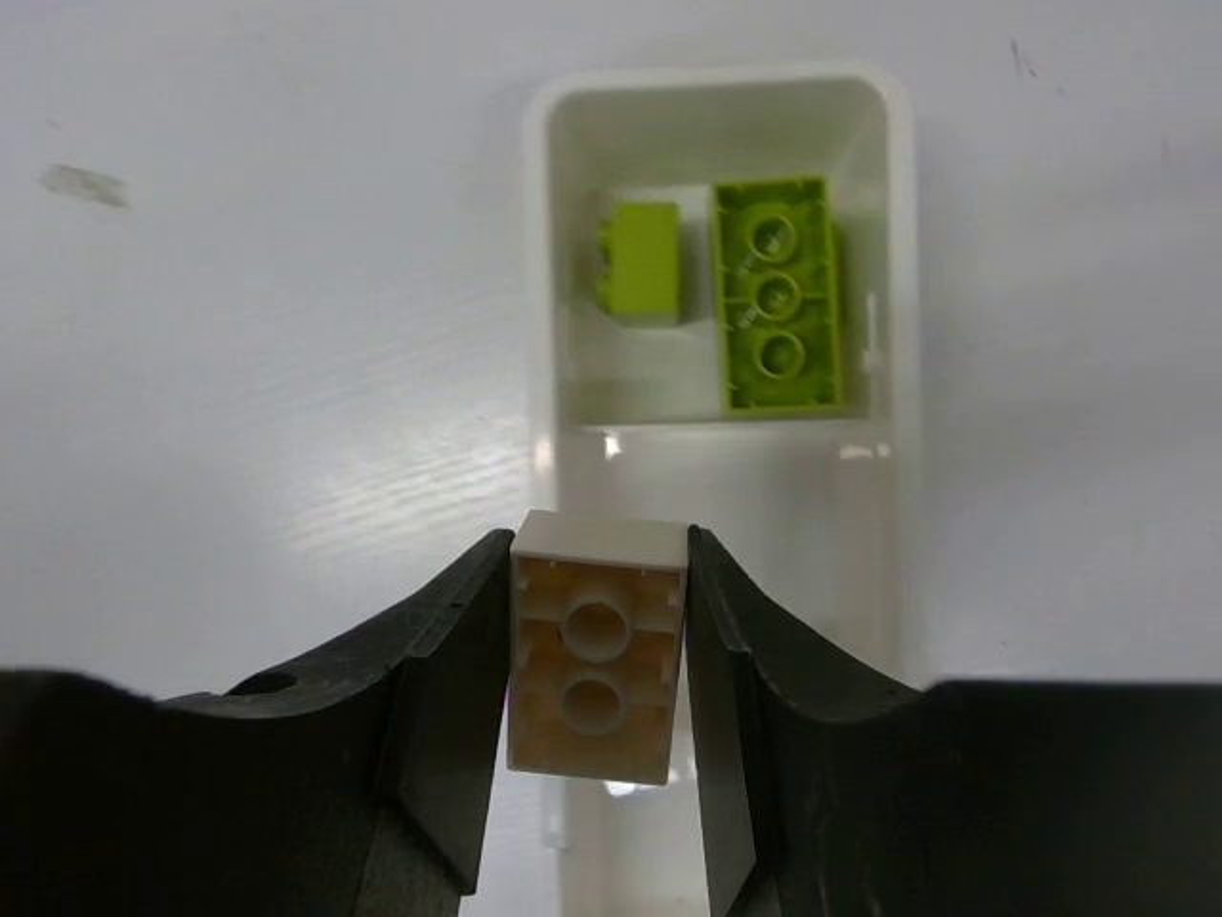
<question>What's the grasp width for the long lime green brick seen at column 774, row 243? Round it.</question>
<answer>~3 cm</answer>
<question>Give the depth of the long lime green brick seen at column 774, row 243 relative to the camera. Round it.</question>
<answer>~21 cm</answer>
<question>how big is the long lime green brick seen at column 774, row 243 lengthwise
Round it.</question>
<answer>~6 cm</answer>
